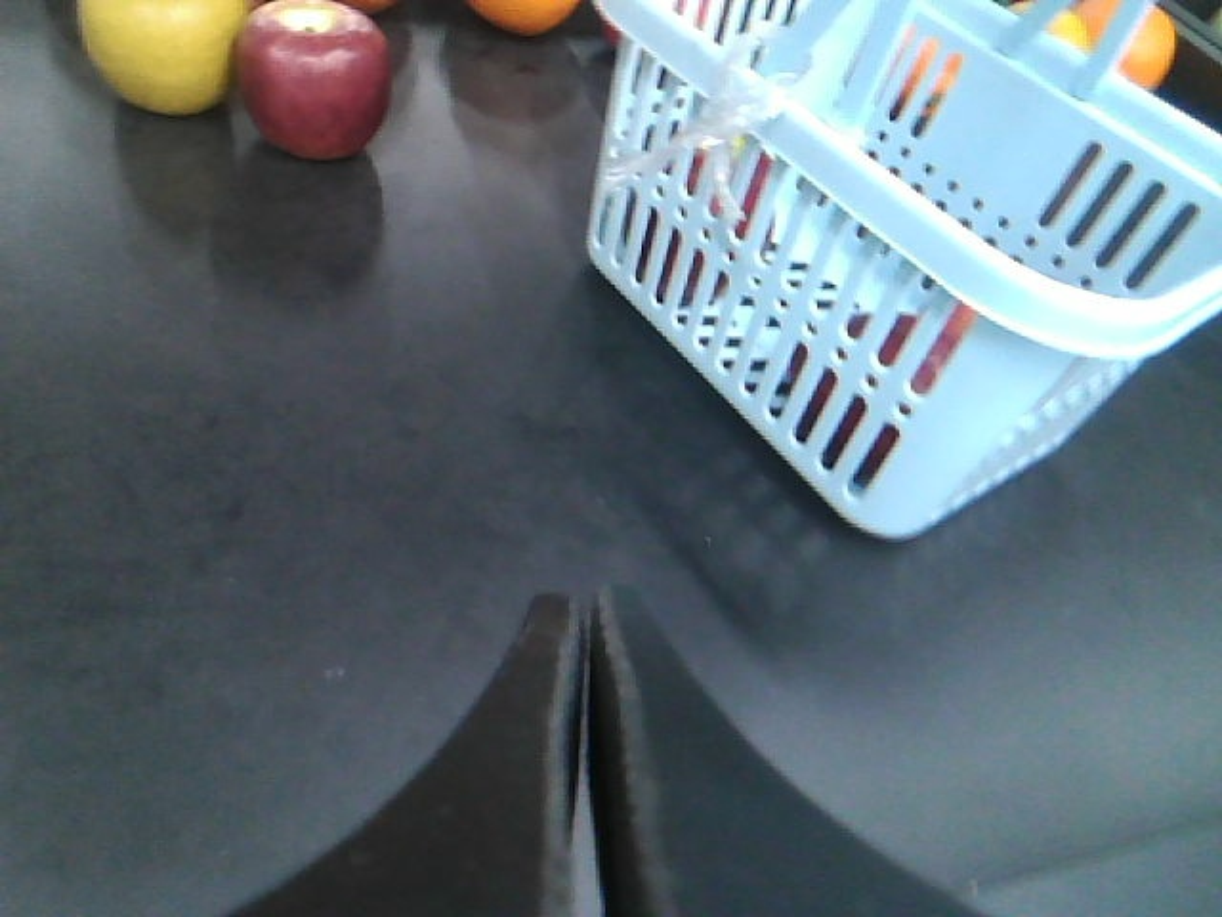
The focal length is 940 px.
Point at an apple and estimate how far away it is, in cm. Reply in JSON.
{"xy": [316, 67], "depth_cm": 47.6}
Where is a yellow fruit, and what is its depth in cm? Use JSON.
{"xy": [163, 52], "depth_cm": 48.0}
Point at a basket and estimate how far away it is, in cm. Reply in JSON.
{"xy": [905, 220], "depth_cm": 31.0}
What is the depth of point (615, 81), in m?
0.421
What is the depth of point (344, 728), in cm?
30.6
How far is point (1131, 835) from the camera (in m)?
0.340
